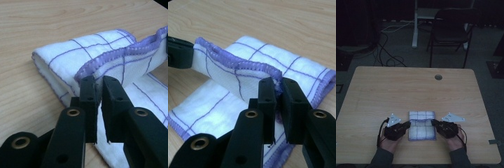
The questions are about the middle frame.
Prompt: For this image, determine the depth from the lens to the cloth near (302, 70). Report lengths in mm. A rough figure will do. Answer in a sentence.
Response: The camera's distance to the cloth near (302, 70) comes out to 184 mm.

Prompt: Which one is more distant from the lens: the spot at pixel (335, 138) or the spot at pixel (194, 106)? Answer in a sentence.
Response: Comparing how far the spot at pixel (335, 138) and the spot at pixel (194, 106) are from the camera, the farther is the spot at pixel (194, 106).

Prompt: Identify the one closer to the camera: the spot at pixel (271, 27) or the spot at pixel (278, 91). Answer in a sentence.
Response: In the comparison between the spot at pixel (271, 27) and the spot at pixel (278, 91), the closer to the camera is the spot at pixel (278, 91).

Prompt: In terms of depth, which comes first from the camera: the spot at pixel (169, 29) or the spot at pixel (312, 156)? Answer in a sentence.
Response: Measured from the camera, the closer of the spot at pixel (169, 29) and the spot at pixel (312, 156) is the spot at pixel (312, 156).

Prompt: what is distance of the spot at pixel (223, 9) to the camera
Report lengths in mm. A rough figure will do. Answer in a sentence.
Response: The photo places the spot at pixel (223, 9) at a depth of 356 mm.

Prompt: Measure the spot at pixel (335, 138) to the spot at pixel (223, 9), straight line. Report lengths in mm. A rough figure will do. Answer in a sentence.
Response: The vector from the spot at pixel (335, 138) to the spot at pixel (223, 9) has a length of 371 mm.

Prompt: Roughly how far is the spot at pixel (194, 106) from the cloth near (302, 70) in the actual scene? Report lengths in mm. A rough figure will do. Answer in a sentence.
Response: A string stretched from the spot at pixel (194, 106) to the cloth near (302, 70) would measure 135 mm.

